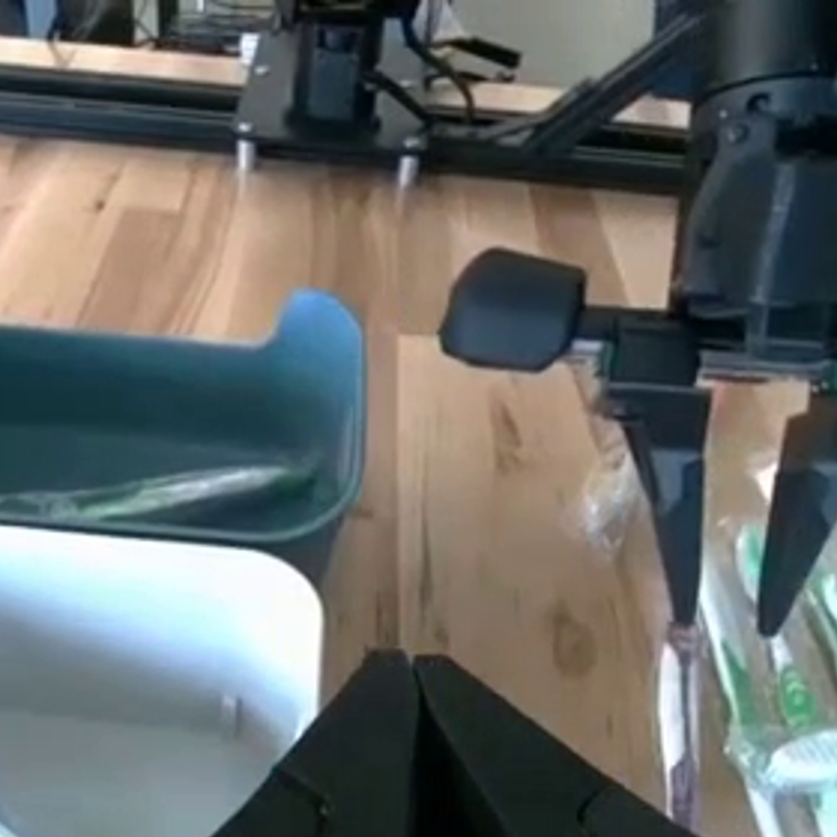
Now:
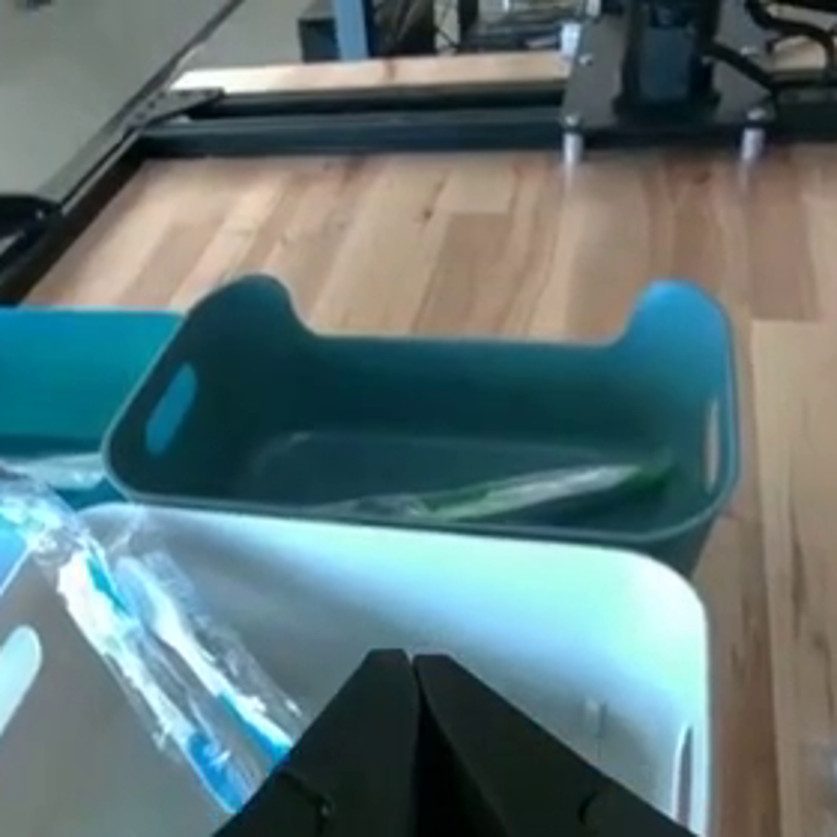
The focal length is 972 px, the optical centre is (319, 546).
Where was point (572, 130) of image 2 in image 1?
[245, 136]
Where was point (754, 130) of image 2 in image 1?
[410, 157]
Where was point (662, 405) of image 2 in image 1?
[307, 409]
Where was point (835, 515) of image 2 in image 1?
[460, 517]
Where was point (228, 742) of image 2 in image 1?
out of view
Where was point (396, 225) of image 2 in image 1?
[66, 213]
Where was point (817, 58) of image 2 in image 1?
[459, 98]
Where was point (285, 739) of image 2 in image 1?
out of view
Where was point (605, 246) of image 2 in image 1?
[271, 253]
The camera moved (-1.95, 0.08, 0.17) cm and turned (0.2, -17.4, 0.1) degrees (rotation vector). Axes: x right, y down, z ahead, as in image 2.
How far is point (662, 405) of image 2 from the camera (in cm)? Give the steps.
Same point in image 1: (307, 409)
Lens distortion: small
With the camera's turn undone = (307, 409) rotated by (-0.2, 17.4, -0.1) degrees = (610, 406)
Parallax in x = 610 - 662 = -52 px
Pixels from centre = 610 - 319 = 291 px
Depth = (focal length × move right - pixels from centre × move ahead) / parallax = (972 × (-1.95) - 291 × 0.17) / (-52) = (-1895.4 - 49.47) / (-52) = -1944.87 / (-52) = 37.4 cm
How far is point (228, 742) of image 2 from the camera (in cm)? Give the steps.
Same point in image 1: out of view, so can't triangulate
Depth ≈ 26.6 cm
